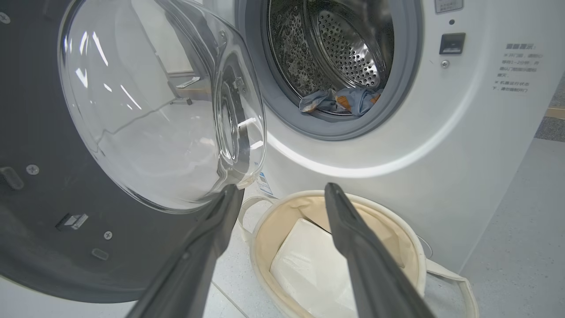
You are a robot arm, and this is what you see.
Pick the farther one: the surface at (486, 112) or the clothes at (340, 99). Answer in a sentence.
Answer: The clothes at (340, 99) is more distant.
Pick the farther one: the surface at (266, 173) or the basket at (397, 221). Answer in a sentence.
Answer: The surface at (266, 173) is more distant.
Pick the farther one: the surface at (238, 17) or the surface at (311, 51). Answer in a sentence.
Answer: The surface at (311, 51) is more distant.
